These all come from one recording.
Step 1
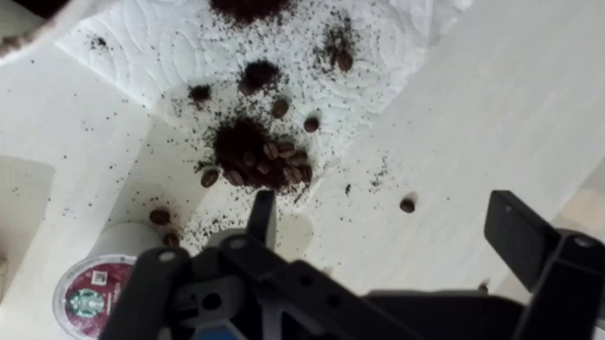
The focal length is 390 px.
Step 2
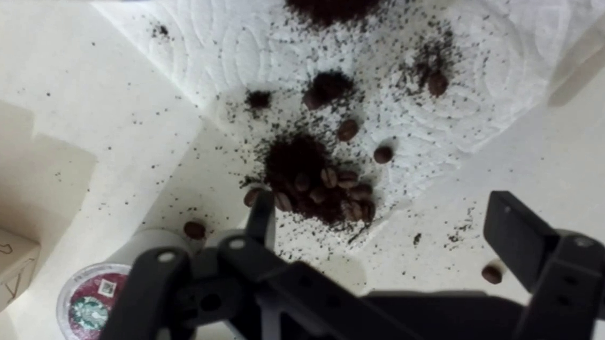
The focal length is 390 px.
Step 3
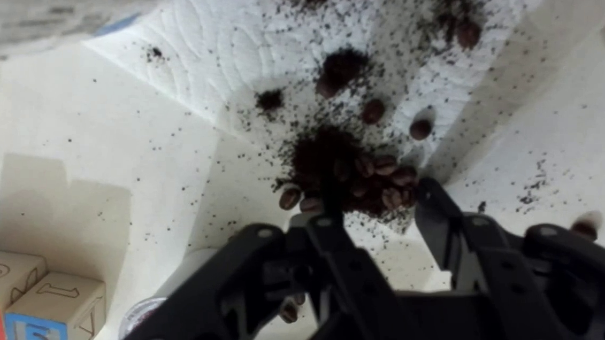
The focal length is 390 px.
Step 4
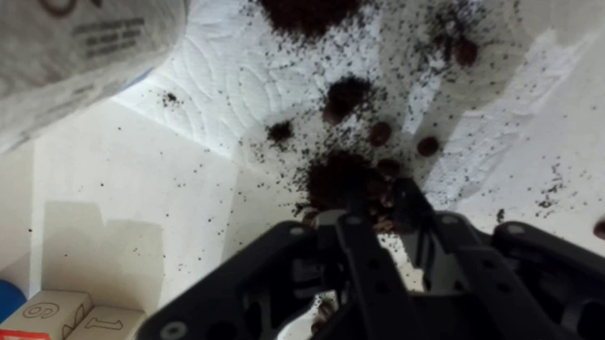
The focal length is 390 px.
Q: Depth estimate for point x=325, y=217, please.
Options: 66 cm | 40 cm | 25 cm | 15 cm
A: 15 cm
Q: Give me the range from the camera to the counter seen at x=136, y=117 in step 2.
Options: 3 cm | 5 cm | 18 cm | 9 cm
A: 18 cm
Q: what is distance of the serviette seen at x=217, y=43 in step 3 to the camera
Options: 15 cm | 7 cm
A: 15 cm
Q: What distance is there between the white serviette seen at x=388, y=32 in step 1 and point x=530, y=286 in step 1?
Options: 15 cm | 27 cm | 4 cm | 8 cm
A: 15 cm
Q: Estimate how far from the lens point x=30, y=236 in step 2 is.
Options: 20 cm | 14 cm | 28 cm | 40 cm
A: 20 cm
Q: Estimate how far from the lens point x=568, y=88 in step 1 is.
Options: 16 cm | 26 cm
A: 26 cm
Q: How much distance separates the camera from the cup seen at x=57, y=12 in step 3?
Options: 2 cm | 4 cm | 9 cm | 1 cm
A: 9 cm
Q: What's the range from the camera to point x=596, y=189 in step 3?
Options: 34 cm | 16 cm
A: 16 cm
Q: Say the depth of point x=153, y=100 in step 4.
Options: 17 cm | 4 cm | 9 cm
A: 17 cm
